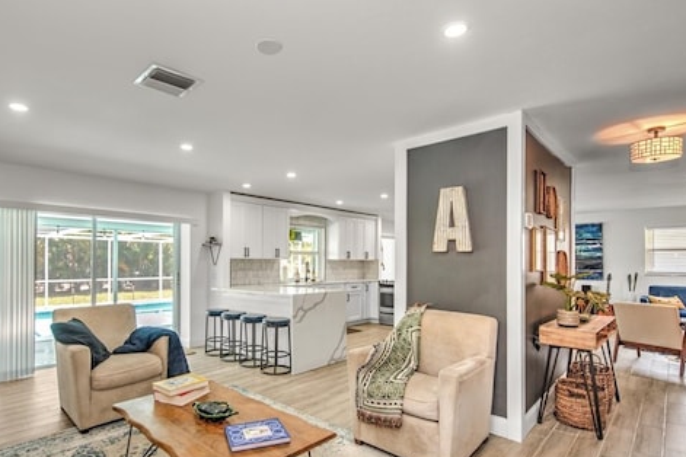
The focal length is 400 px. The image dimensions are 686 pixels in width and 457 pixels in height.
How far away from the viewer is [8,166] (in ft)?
13.8

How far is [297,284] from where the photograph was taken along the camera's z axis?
7.50m

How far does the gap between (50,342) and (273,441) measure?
5144 millimetres

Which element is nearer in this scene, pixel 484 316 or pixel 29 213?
pixel 484 316

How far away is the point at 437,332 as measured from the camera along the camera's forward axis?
317cm

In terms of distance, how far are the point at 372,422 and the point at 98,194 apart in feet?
14.8

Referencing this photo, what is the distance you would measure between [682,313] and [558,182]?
5.30 metres

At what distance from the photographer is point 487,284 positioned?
3.32 m

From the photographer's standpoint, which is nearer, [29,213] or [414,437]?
[414,437]

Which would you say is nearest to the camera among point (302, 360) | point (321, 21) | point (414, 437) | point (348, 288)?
point (321, 21)

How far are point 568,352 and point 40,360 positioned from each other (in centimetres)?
647

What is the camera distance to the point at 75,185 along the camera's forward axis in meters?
4.75

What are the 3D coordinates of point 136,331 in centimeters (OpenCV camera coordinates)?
(-202, 100, 361)

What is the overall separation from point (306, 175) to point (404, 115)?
2267 millimetres

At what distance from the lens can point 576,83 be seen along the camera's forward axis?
2772 mm

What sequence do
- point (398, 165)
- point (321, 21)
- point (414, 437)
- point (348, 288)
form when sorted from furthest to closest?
1. point (348, 288)
2. point (398, 165)
3. point (414, 437)
4. point (321, 21)

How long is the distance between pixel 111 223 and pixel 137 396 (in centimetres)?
337

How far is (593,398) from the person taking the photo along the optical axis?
128 inches

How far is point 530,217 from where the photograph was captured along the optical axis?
3359mm

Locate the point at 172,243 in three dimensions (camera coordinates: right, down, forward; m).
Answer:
(-2.77, 0.25, 6.12)

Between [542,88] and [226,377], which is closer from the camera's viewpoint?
[542,88]

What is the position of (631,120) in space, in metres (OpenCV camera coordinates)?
(2.25, -0.84, 3.48)

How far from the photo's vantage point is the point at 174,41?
80.1 inches
